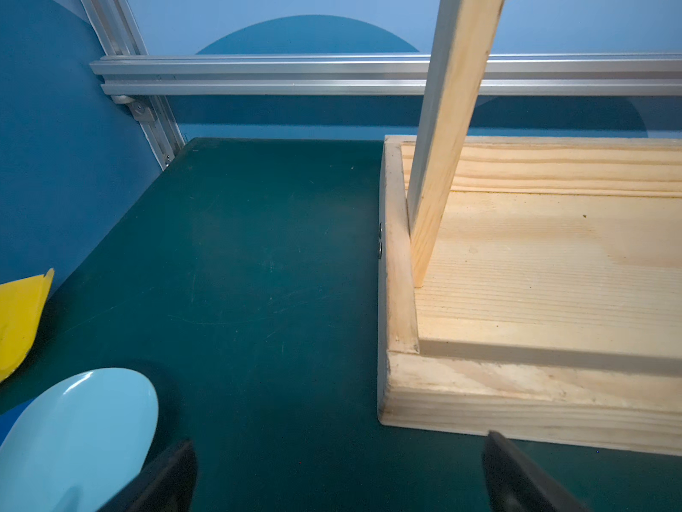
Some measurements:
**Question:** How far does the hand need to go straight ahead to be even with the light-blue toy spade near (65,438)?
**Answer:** 3.8 cm more.

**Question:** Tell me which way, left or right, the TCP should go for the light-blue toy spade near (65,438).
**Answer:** Left.

